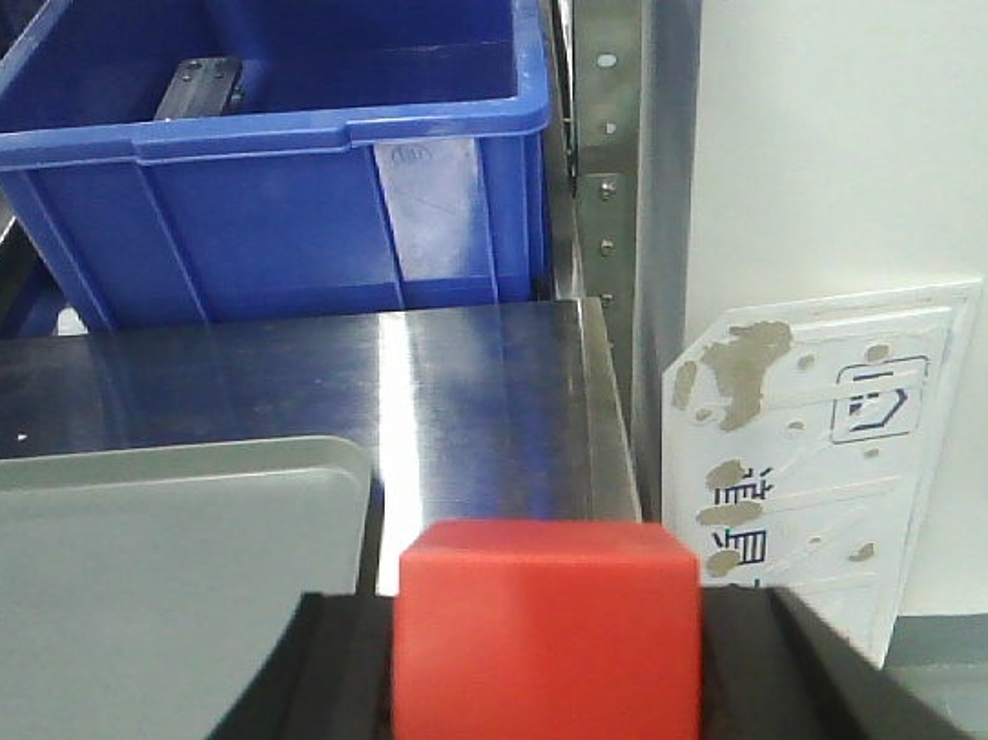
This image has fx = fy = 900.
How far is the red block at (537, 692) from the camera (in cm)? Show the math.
Physical size ≈ 3.3 cm
Edge pixels: (392, 691), (700, 694)
Size in pixels = √((700 - 392)² + (694 - 691)²) = 308 px
Depth = focal length · physical size / size in pixels = 900 · 3.3 / 308 = 9.6 cm
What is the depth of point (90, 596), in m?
0.436
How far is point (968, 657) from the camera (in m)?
1.307
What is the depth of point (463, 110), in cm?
51.2
